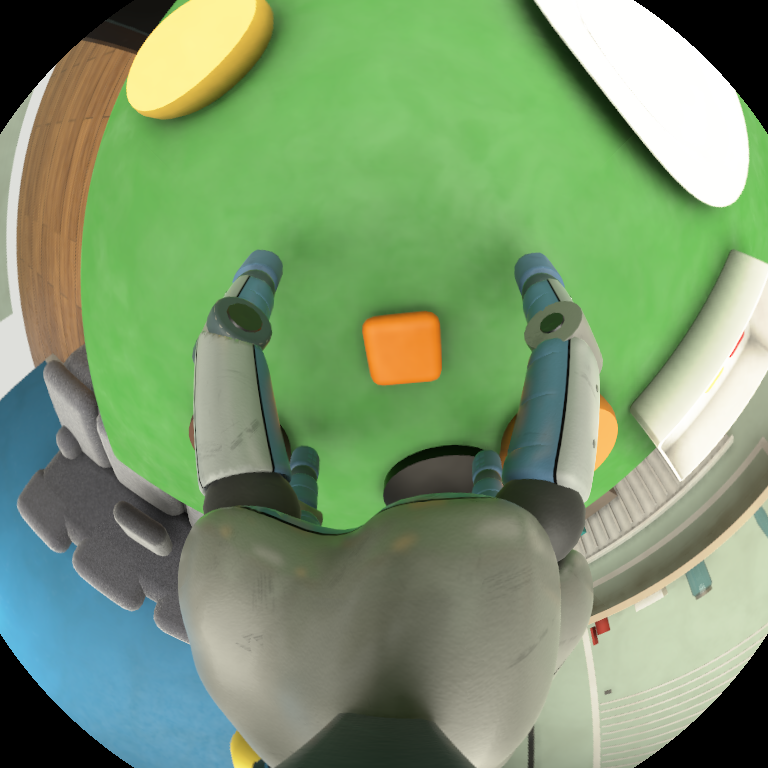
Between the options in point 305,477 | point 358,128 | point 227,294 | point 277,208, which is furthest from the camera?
point 305,477

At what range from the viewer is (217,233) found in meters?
0.135

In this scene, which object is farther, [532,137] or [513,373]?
[513,373]

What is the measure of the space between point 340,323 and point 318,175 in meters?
0.092

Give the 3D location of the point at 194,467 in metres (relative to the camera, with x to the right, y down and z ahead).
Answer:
(-0.233, 0.103, 0.273)

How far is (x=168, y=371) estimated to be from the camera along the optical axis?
196 millimetres

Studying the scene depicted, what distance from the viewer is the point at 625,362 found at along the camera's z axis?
166mm

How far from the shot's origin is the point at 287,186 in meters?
0.121

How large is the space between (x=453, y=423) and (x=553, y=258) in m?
0.139

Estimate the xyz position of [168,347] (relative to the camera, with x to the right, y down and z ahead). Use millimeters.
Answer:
(-182, -31, 182)

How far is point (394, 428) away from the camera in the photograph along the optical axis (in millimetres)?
213

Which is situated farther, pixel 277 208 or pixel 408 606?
pixel 277 208

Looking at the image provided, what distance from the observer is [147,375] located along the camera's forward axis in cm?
20.0

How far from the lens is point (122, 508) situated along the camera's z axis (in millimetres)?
717

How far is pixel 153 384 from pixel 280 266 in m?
0.207

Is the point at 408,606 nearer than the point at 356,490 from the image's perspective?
Yes

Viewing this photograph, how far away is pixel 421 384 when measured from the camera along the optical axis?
0.621 ft

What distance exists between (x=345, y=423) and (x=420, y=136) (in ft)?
0.661

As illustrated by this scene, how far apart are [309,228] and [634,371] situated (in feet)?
0.895

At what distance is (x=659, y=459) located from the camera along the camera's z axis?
1.043 metres

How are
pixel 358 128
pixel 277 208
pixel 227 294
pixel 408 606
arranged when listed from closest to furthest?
pixel 408 606
pixel 227 294
pixel 358 128
pixel 277 208

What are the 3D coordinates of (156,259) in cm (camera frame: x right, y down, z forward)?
(-16.9, -9.2, 14.1)

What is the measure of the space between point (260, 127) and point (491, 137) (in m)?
0.130
